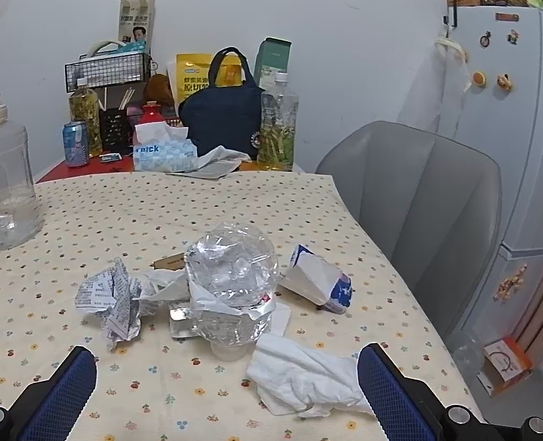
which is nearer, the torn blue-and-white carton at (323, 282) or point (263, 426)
point (263, 426)
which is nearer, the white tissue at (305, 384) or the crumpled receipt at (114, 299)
white tissue
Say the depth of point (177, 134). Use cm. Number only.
68.1
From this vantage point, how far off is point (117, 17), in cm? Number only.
84.3
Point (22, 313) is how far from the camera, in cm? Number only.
25.5
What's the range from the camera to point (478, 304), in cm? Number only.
103.5
